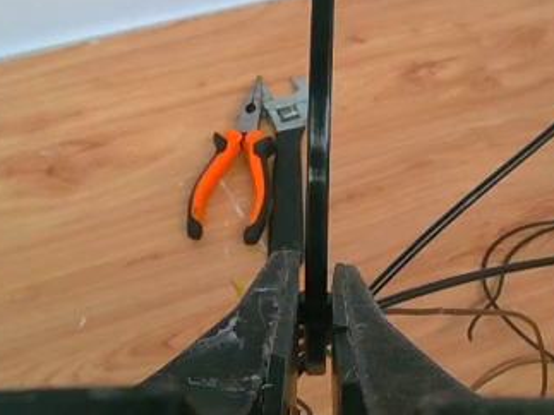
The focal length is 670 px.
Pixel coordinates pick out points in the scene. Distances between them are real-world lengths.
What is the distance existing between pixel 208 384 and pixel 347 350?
22mm

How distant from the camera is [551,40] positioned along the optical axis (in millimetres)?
601

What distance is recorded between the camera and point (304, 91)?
1.806 ft

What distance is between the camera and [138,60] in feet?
1.969

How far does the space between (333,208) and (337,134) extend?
7.7 cm

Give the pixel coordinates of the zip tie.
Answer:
(323, 31)

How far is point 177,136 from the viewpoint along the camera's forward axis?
0.537m

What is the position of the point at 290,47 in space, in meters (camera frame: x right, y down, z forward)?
(0.013, -0.146, 0.606)

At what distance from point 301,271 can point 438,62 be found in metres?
0.490

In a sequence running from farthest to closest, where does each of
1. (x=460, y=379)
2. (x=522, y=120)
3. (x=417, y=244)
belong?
(x=522, y=120)
(x=417, y=244)
(x=460, y=379)

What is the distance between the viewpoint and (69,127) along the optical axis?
0.548 m

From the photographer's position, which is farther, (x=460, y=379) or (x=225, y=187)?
(x=225, y=187)

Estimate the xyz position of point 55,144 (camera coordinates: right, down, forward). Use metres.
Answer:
(-0.174, -0.050, 0.537)

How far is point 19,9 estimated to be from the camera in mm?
602

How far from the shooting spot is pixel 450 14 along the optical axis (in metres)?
0.630

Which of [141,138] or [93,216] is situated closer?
[93,216]

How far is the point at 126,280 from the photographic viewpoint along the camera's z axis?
0.450 metres

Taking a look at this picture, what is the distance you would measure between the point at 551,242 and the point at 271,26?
325mm
